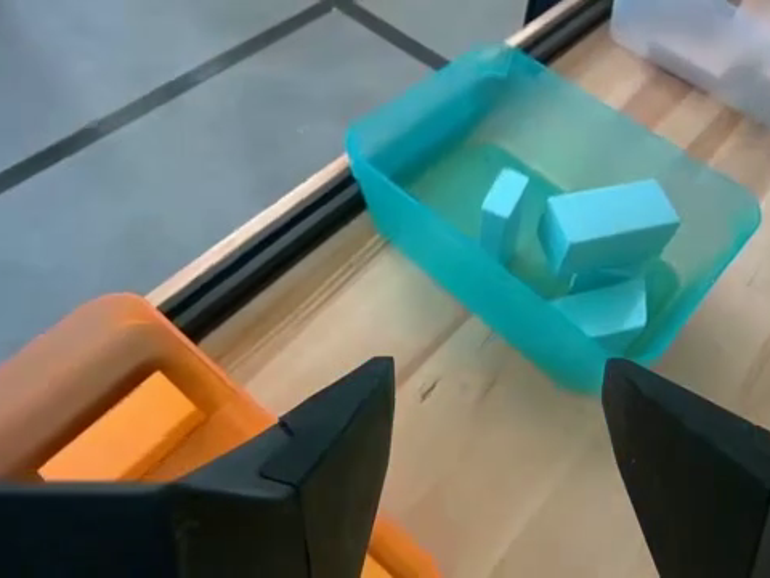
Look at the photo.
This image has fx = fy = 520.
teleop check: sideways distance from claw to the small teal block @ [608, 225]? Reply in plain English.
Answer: 6cm right, more or less.
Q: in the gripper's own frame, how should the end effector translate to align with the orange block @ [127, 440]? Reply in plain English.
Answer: Jog 16cm left and 8cm down.
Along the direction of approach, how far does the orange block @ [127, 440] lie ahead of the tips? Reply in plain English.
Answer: 9cm ahead.
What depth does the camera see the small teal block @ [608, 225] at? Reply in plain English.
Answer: 25cm from the camera.
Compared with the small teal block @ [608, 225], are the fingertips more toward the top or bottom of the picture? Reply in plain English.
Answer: The fingertips are nearer the bottom of the picture than the small teal block @ [608, 225].
